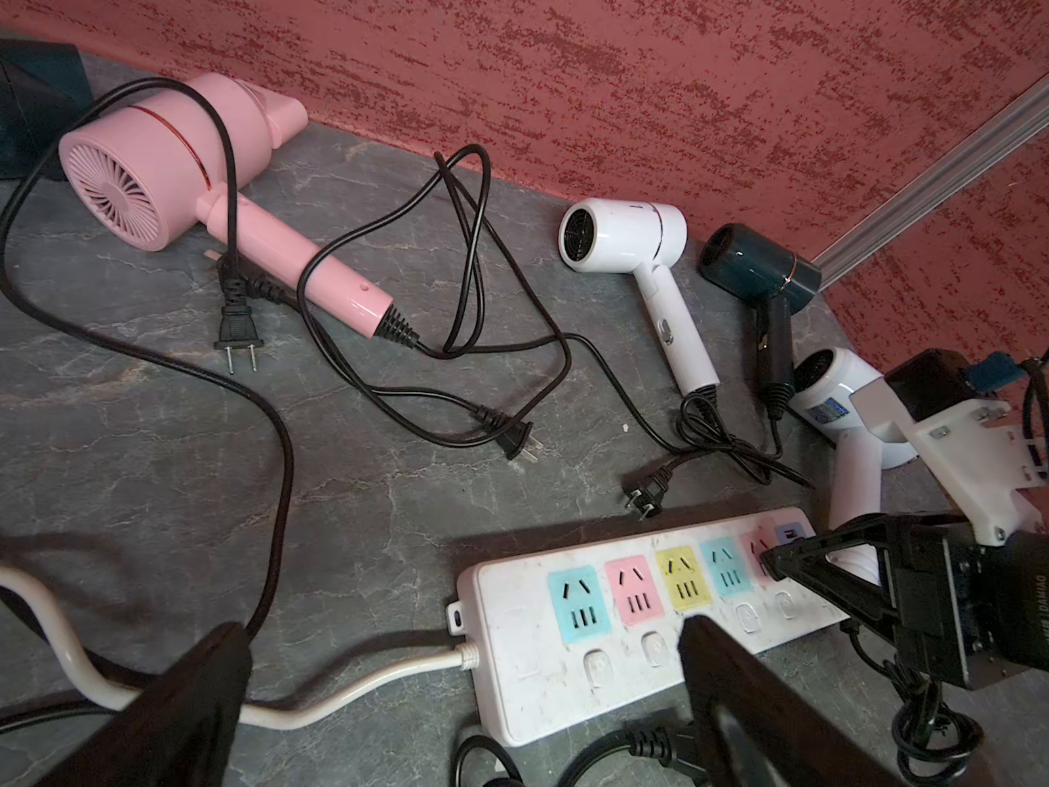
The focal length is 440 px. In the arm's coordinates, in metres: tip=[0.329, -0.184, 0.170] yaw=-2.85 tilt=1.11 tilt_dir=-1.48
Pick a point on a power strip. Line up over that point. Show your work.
Power strip: pixel (570, 618)
Spot straight below the gripper: (344, 681)
Offset right in the picture: about 0.114 m
Offset up in the picture: about 0.027 m
Picture right, in the arm's axes = (cos(yaw), sin(yaw)) = (cos(-2.85), sin(-2.85)) = (-0.958, -0.287)
Picture up, in the arm's axes = (-sin(yaw), cos(yaw)) = (0.287, -0.958)
Move = offset right * picture right + offset up * picture up = 0.114 * (-0.958, -0.287) + 0.027 * (0.287, -0.958) = (-0.101, -0.059) m
Target = tip + move = (0.329, -0.184) + (-0.101, -0.059) = (0.228, -0.243) m
Length of the move = sqrt((-0.101)^2 + (-0.059)^2) = 0.117 m
Lined up before the move (within 0.02 m)? 0.117 >= 0.02, so no
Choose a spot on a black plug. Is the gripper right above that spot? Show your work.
Black plug: pixel (514, 438)
Spot straight below the gripper: (344, 681)
Offset right in the picture: about 0.094 m
Offset up in the picture: about 0.136 m
Picture right, in the arm's axes = (cos(yaw), sin(yaw)) = (cos(-2.85), sin(-2.85)) = (-0.958, -0.287)
Picture up, in the arm's axes = (-sin(yaw), cos(yaw)) = (0.287, -0.958)
Move = offset right * picture right + offset up * picture up = 0.094 * (-0.958, -0.287) + 0.136 * (0.287, -0.958) = (-0.051, -0.157) m
Target = tip + move = (0.329, -0.184) + (-0.051, -0.157) = (0.278, -0.341) m
Length of the move = sqrt((-0.051)^2 + (-0.157)^2) = 0.165 m
Lined up (within 0.02 m)? 0.165 >= 0.02, so no
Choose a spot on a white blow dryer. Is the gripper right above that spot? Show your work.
White blow dryer: pixel (619, 236)
Spot straight below the gripper: (344, 681)
Offset right in the picture: about 0.196 m
Offset up in the picture: about 0.335 m
Picture right, in the arm's axes = (cos(yaw), sin(yaw)) = (cos(-2.85), sin(-2.85)) = (-0.958, -0.287)
Picture up, in the arm's axes = (-sin(yaw), cos(yaw)) = (0.287, -0.958)
Move = offset right * picture right + offset up * picture up = 0.196 * (-0.958, -0.287) + 0.335 * (0.287, -0.958) = (-0.092, -0.377) m
Target = tip + move = (0.329, -0.184) + (-0.092, -0.377) = (0.237, -0.561) m
Length of the move = sqrt((-0.092)^2 + (-0.377)^2) = 0.388 m
Lined up (within 0.02 m)? 0.388 >= 0.02, so no
